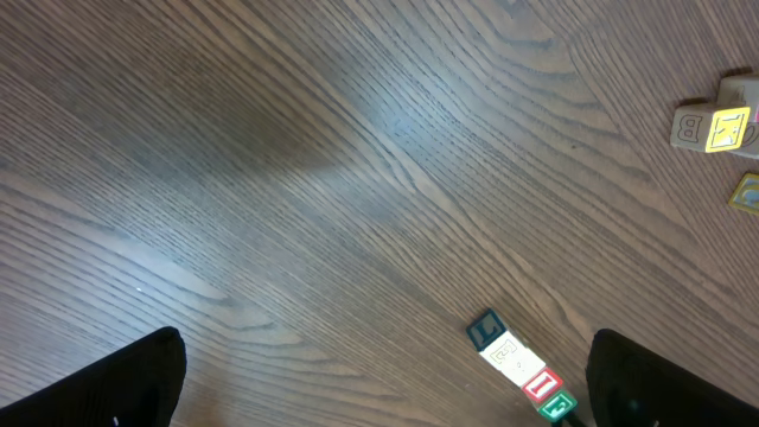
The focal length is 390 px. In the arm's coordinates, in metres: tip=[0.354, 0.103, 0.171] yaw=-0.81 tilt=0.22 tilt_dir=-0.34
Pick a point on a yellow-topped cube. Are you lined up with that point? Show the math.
Yellow-topped cube: at (709, 125)
Spot straight below the gripper: (327, 172)
Error right in the image ≈ 0.264 m
Error up in the image ≈ 0.033 m
Image right, in the arm's axes = (cos(yaw), sin(yaw)) = (cos(-0.81), sin(-0.81)) = (0.689, -0.724)
Image up, in the arm's axes = (-sin(yaw), cos(yaw)) = (0.724, 0.689)
Move = error right × image right + error up × image up = 0.264 × (0.689, -0.724) + 0.033 × (0.724, 0.689) = (0.206, -0.168) m
New position = tip + move = (0.354, 0.103) + (0.206, -0.168) = (0.560, -0.065) m
Distance to move = √(0.206² + (-0.168)²) = 0.266 m
Lined up (within 0.02 m)? 0.266 ≥ 0.02, so no
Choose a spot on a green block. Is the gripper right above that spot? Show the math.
Green block: at (560, 403)
Spot straight below the gripper: (327, 172)
Error right in the image ≈ 0.201 m
Error up in the image ≈ -0.218 m
Image right, in the arm's axes = (cos(yaw), sin(yaw)) = (cos(-0.81), sin(-0.81)) = (0.689, -0.724)
Image up, in the arm's axes = (-sin(yaw), cos(yaw)) = (0.724, 0.689)
Move = error right × image right + error up × image up = 0.201 × (0.689, -0.724) + (-0.218) × (0.724, 0.689) = (-0.019, -0.296) m
New position = tip + move = (0.354, 0.103) + (-0.019, -0.296) = (0.335, -0.193) m
Distance to move = √((-0.019)² + (-0.296)²) = 0.297 m
Lined up (within 0.02 m)? 0.297 ≥ 0.02, so no
